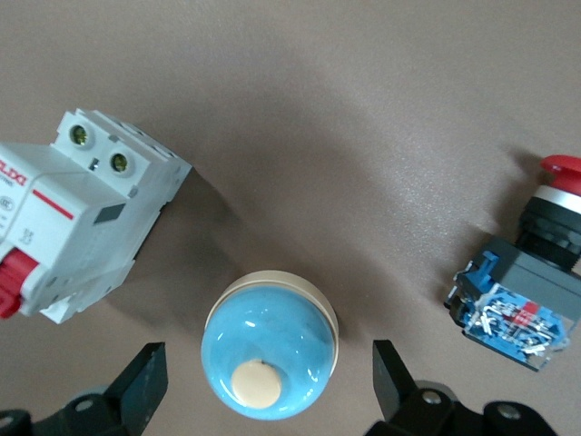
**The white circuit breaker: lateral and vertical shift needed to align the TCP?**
The end effector points straight at the white circuit breaker after shifting 5.5 cm to the left and 7.2 cm up.

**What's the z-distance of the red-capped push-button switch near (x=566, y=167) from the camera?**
Seen from the camera, the red-capped push-button switch near (x=566, y=167) lies at a depth of 12.6 cm.

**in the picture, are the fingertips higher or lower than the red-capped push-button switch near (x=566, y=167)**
The fingertips are lower in the picture.

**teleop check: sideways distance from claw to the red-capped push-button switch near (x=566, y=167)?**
Measured left/right from the fingertips, the red-capped push-button switch near (x=566, y=167) sits 10.9 cm to the right.

